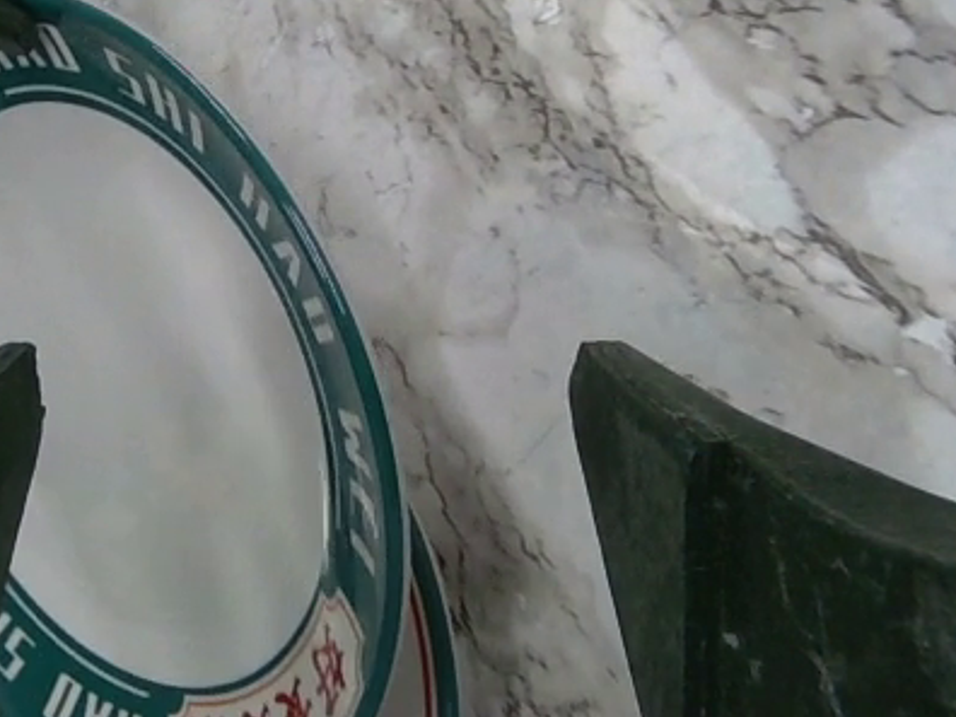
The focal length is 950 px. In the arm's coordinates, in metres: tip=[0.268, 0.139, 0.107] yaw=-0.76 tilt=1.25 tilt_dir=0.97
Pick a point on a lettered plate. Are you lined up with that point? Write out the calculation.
Lettered plate: pixel (63, 196)
Going straight down, the gripper lands at: (337, 372)
Offset right in the picture ≈ -0.078 m
Offset up in the picture ≈ 0.051 m
Picture right, in the arm's axes = (cos(yaw), sin(yaw)) = (cos(-0.76), sin(-0.76)) = (0.725, -0.689)
Picture up, in the arm's axes = (-sin(yaw), cos(yaw)) = (0.689, 0.725)
Move = offset right × picture right + offset up × picture up = -0.078 × (0.725, -0.689) + 0.051 × (0.689, 0.725) = (-0.021, 0.091) m
New position = tip + move = (0.268, 0.139) + (-0.021, 0.091) = (0.247, 0.230) m
Distance to move = √((-0.021)² + 0.091²) = 0.093 m
Lined up (within 0.02 m)? 0.093 ≥ 0.02, so no
